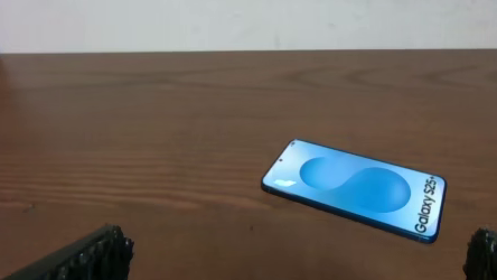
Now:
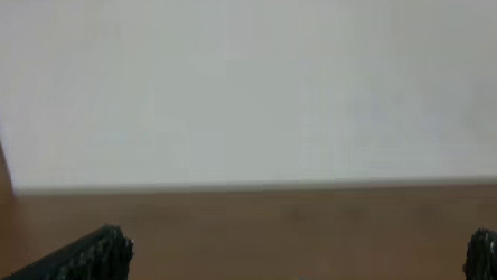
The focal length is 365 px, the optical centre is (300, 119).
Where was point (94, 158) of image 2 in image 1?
[73, 18]
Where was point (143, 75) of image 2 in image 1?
out of view
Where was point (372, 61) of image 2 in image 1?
out of view
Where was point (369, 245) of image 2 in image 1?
[371, 110]
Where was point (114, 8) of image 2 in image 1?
out of view
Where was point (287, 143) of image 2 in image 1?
[285, 4]
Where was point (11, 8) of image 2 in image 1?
out of view
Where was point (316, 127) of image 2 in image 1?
out of view
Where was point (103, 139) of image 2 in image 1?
out of view
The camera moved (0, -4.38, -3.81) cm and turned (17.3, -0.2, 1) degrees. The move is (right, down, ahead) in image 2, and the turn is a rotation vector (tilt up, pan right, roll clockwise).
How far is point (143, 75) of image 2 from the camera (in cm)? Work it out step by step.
Match in image 1: out of view, so can't triangulate
Depth ≈ 59.3 cm
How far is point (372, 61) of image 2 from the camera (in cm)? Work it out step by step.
Match in image 1: out of view, so can't triangulate
Depth ≈ 58.7 cm
